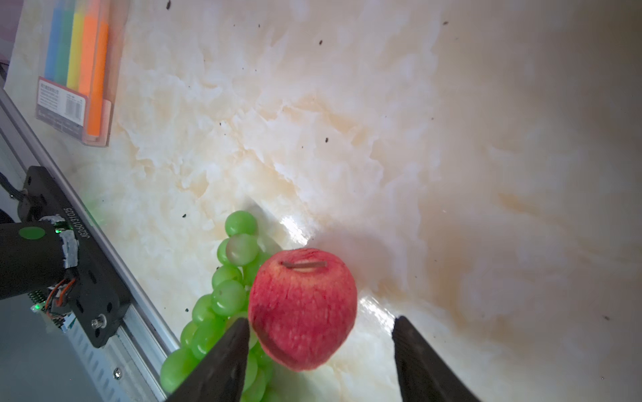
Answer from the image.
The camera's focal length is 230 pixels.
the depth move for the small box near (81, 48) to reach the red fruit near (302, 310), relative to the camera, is closer
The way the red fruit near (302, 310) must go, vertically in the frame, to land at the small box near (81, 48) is up.
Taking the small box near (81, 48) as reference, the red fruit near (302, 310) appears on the right side in the photo.
